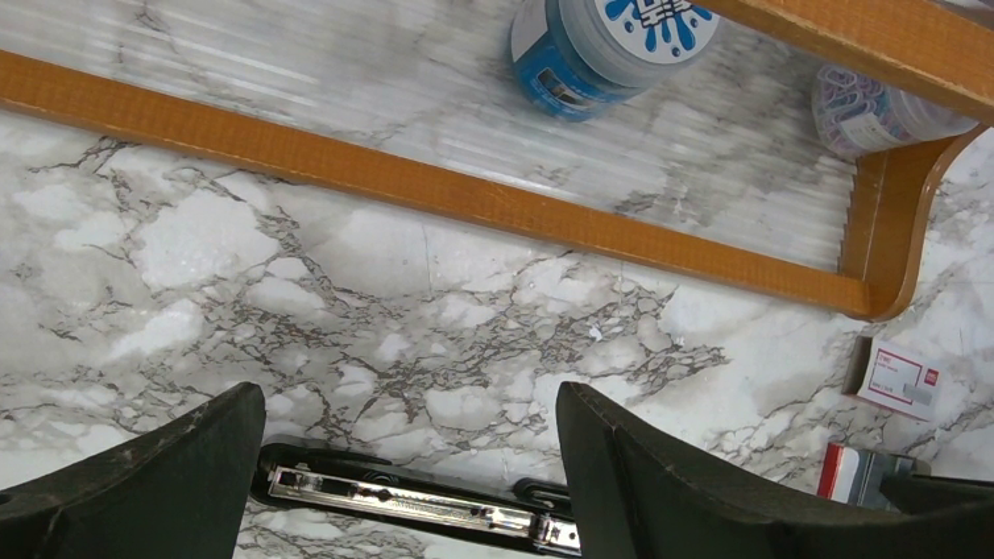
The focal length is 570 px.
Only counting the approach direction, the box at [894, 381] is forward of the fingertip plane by 119 mm.
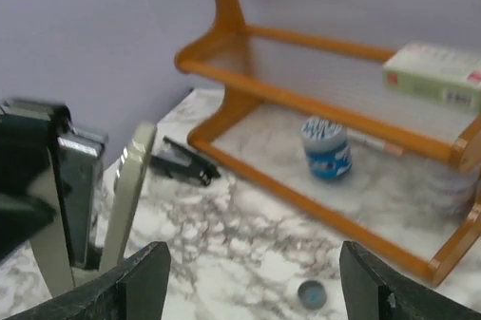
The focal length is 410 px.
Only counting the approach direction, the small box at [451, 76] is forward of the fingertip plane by 261 mm.
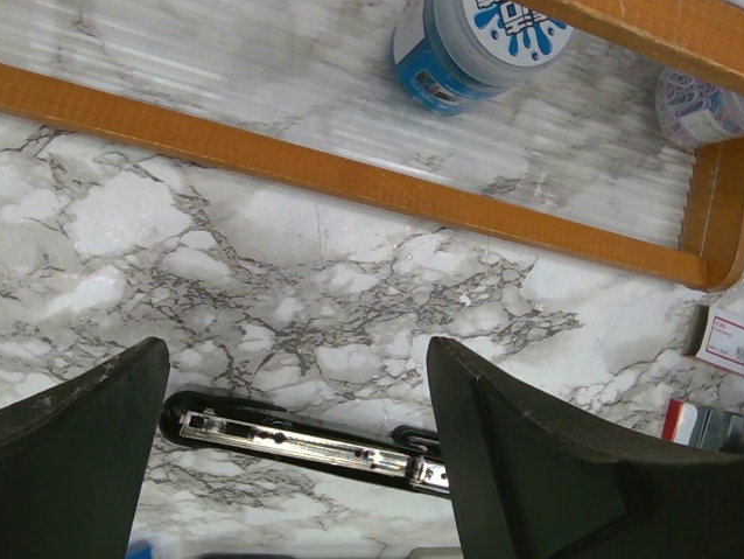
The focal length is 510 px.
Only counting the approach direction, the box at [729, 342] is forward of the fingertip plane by 119 mm.
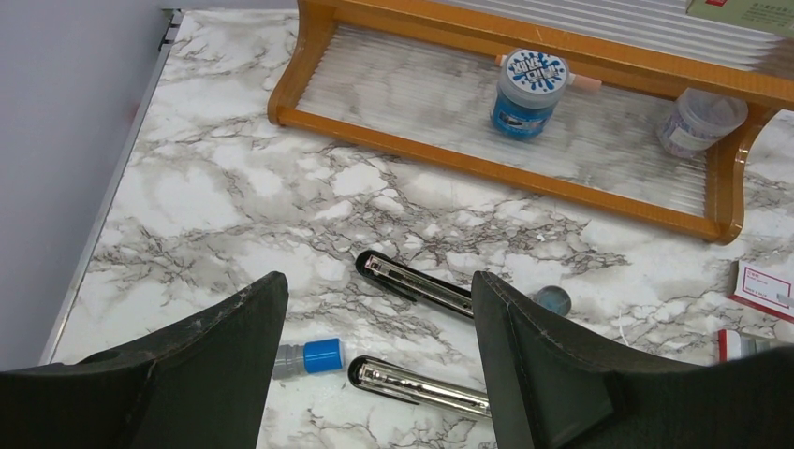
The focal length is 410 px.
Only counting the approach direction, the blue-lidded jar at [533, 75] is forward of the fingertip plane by 286 mm.
